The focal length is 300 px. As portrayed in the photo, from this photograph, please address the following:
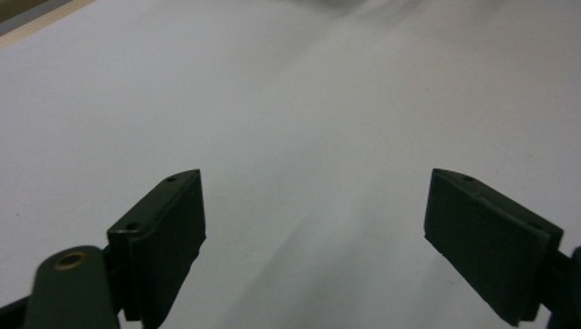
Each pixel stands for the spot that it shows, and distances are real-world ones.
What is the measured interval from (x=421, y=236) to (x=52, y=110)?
0.880 ft

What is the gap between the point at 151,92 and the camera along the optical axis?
0.224 m

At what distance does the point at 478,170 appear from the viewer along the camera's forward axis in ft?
0.502

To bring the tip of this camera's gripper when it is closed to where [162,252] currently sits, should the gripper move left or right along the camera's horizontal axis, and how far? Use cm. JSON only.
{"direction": "left", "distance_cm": 3.8}

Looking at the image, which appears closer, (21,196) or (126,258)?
(126,258)

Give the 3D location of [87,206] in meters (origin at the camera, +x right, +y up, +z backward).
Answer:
(-0.117, -0.024, -0.169)

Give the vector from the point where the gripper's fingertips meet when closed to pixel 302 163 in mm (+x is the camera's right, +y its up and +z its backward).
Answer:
(-3, 8, -55)

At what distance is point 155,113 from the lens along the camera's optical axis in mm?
209

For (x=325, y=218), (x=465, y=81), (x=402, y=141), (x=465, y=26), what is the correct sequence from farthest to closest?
(x=465, y=26) > (x=465, y=81) > (x=402, y=141) > (x=325, y=218)

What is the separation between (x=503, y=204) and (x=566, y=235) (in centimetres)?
9.1

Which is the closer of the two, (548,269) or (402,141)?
(548,269)

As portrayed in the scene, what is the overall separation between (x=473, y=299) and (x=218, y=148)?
5.87 inches

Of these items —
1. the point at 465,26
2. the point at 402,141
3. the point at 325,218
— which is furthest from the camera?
the point at 465,26

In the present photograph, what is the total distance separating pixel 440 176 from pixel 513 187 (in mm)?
83

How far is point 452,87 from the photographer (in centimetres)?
18.9

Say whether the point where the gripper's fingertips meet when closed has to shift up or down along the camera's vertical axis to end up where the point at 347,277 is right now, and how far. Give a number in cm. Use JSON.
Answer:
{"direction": "down", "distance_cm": 4.2}

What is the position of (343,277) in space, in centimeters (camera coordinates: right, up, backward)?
(2.3, -5.0, -13.1)

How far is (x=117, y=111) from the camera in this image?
0.216 meters

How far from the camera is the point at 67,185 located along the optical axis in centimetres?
18.0

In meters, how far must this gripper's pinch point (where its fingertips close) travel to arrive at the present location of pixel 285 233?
0.043

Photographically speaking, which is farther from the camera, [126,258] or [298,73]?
[298,73]

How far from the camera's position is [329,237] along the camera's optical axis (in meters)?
0.142

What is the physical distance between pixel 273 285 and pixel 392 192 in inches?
2.92

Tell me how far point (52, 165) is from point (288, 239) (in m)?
0.164

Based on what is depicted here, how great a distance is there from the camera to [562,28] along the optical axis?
0.687 feet

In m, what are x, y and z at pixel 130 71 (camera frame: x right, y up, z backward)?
(-0.132, 0.076, -0.243)

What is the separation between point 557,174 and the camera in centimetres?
14.7
